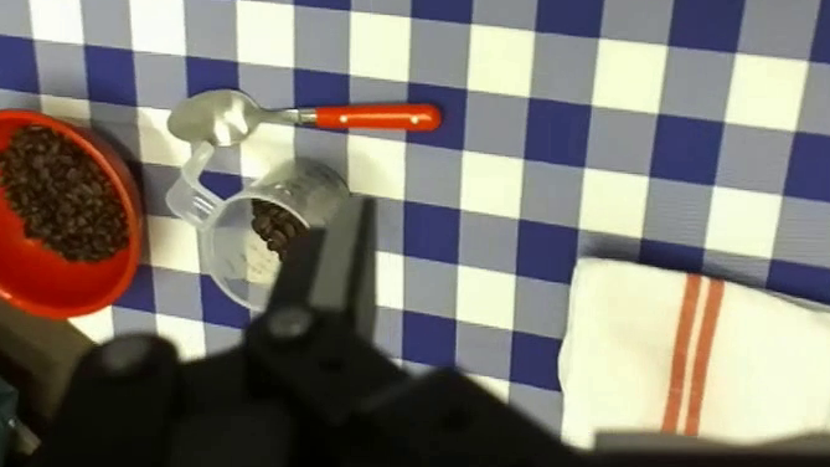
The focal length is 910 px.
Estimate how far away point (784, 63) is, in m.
0.531
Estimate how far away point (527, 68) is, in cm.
57.1
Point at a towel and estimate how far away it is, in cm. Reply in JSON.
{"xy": [700, 355], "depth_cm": 57.2}
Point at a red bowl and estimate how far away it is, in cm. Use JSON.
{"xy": [55, 287], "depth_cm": 68.3}
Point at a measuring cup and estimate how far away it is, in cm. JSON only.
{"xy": [303, 185], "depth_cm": 59.3}
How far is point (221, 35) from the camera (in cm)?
61.7
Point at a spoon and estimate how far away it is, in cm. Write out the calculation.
Location: (215, 117)
Edges: (168, 117), (441, 117)
Size in the image = 441 − 168 = 273 px
True size ≈ 18.8 cm
Distance = focal length × true size ÷ size in the image = 910 × 18.8 ÷ 273 = 62.7 cm
